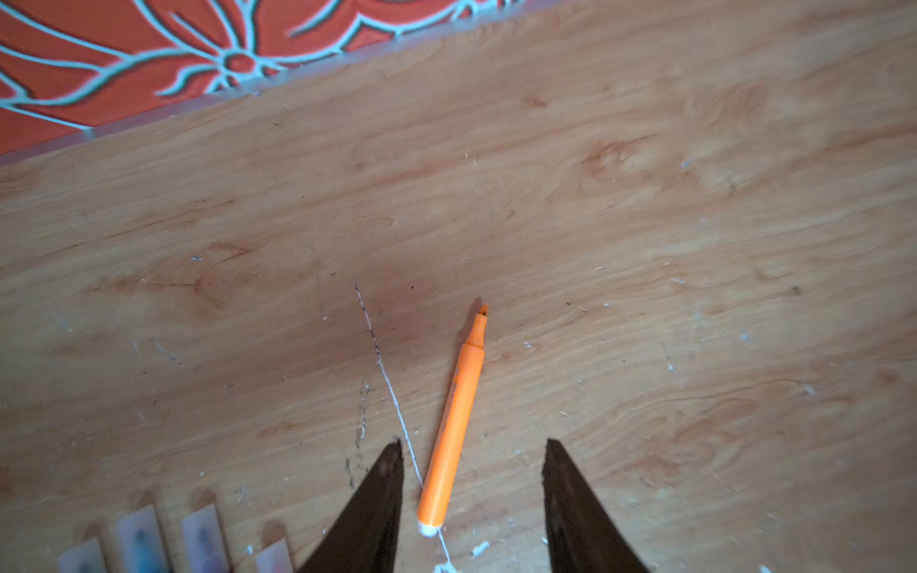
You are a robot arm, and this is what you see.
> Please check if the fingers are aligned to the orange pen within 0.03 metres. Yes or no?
no
